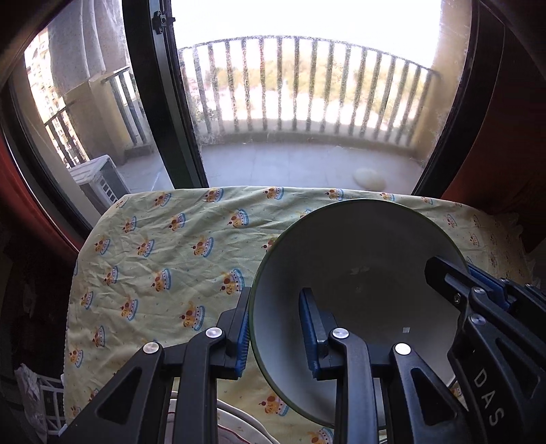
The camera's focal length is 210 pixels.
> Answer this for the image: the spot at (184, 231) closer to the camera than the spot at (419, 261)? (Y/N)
N
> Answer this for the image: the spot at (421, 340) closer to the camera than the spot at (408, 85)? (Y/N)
Y
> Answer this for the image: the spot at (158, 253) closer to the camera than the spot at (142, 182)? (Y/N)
Y
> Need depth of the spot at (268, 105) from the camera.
~43.3cm
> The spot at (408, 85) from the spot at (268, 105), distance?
~36.4cm
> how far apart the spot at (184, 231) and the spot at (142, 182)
~159.8cm
